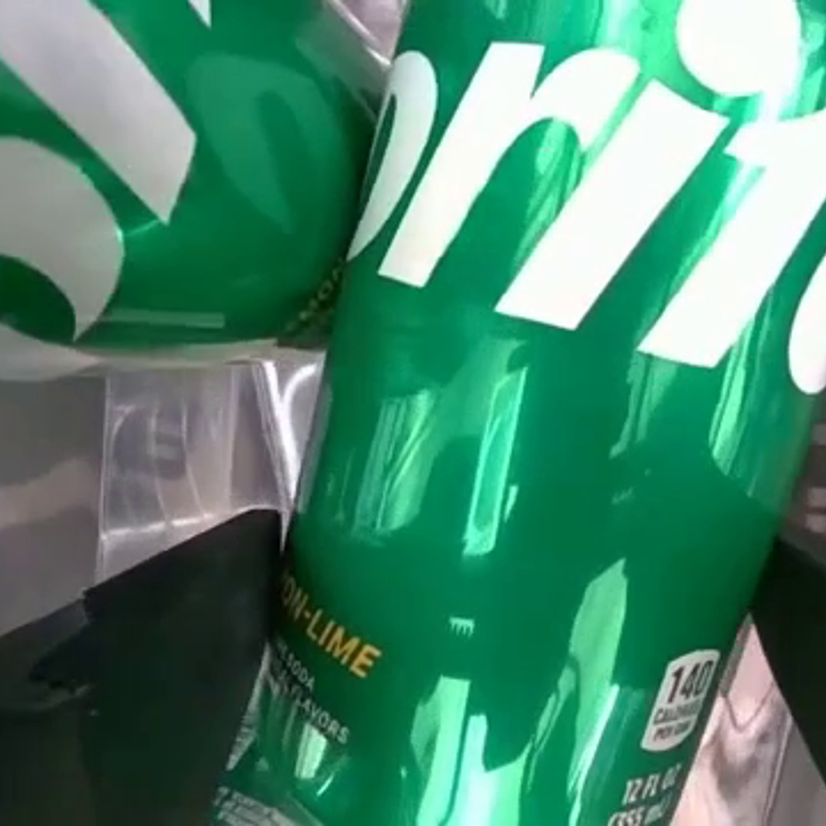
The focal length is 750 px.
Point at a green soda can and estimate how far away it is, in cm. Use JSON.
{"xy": [639, 152], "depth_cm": 6.9}
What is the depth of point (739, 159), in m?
0.070
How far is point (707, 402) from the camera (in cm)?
7.6
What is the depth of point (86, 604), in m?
0.073
